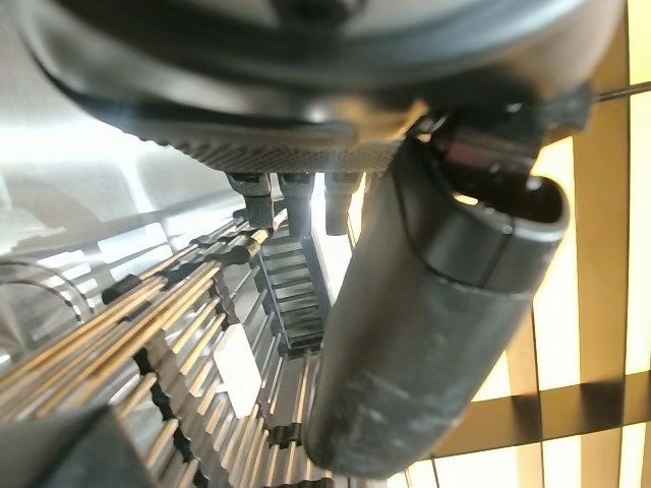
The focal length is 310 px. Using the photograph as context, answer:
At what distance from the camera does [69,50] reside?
0.05 m

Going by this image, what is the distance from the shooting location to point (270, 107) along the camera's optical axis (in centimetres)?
5.4

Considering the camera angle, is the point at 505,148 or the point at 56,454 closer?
the point at 505,148

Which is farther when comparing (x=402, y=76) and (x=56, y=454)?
(x=56, y=454)

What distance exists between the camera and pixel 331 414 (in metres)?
0.06

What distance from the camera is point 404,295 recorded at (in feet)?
0.16

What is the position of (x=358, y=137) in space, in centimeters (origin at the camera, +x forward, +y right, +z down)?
(6.1, 0.4, -2.4)

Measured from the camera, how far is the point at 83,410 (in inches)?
3.62

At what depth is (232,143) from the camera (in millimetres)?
66

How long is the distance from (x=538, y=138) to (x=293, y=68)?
0.134 feet

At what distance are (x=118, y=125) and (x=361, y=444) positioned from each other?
80 mm

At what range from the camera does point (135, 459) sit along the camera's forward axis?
9.4 cm

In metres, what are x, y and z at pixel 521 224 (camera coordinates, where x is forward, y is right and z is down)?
(0.041, 0.024, -0.005)

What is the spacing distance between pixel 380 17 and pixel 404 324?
44mm

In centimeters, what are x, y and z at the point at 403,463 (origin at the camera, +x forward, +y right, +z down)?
(6.4, 1.3, 4.2)

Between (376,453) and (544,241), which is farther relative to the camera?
(376,453)

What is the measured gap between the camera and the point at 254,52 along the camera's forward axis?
0.04 metres

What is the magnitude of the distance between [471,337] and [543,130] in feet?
0.12

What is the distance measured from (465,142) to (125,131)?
0.07m

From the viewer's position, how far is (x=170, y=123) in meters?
0.06

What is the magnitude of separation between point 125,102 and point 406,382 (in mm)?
70
